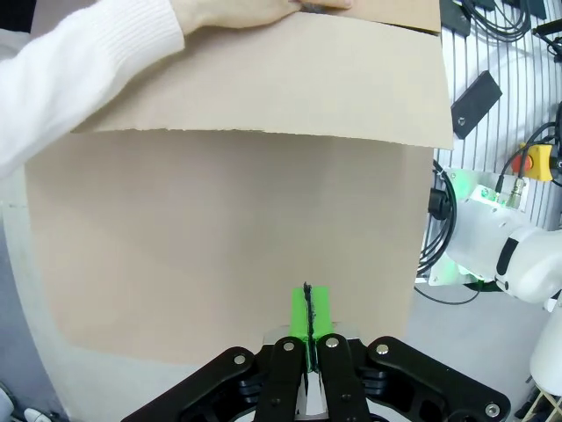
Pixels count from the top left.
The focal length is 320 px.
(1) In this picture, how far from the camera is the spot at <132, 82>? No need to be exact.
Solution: 22 cm
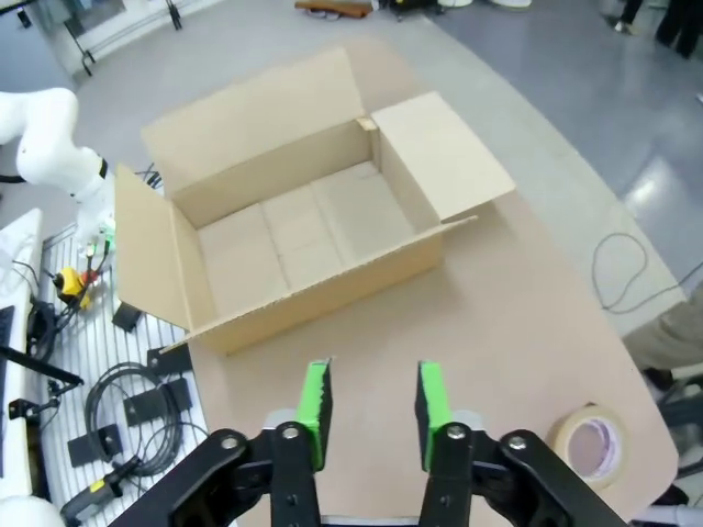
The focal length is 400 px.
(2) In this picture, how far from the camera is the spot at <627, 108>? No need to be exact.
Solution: 188 cm
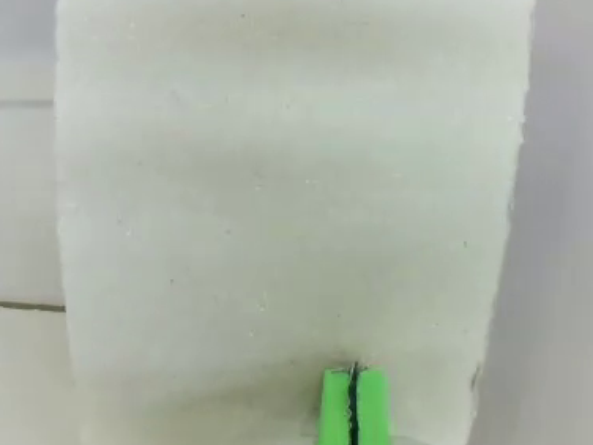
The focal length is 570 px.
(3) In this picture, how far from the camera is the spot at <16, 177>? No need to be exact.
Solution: 23 cm
